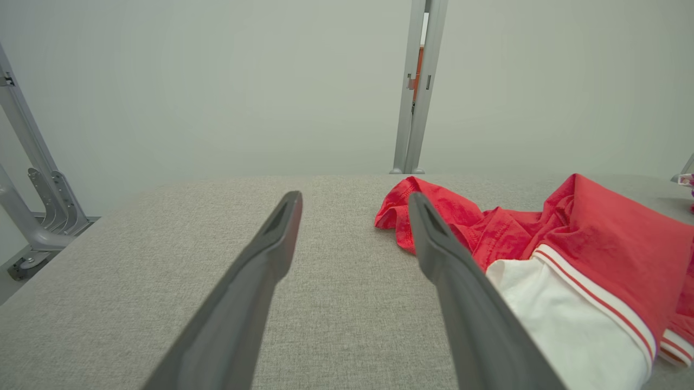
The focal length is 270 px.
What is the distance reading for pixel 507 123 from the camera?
0.721 m

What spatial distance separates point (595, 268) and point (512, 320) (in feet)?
0.683

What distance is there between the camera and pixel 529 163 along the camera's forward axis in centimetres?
78.8

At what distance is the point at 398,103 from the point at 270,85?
1.065ft

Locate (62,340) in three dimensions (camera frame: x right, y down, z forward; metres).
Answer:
(-0.228, 0.124, 0.198)

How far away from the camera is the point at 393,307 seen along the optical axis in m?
0.226

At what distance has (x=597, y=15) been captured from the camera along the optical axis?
59.5cm

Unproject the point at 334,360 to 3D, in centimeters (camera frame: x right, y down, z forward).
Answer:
(-0.8, 12.7, 19.1)

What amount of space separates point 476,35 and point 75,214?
123.4 cm

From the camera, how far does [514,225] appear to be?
24.6 centimetres

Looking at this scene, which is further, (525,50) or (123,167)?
(123,167)

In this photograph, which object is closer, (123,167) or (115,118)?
(115,118)

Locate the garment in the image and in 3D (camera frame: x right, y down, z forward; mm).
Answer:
(596,254), at (195, 53, 198)

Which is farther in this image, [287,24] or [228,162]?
[228,162]

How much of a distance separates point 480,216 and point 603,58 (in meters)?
0.725

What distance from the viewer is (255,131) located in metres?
0.702

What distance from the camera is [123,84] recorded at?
62.7 cm

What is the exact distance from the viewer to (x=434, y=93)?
67.5cm
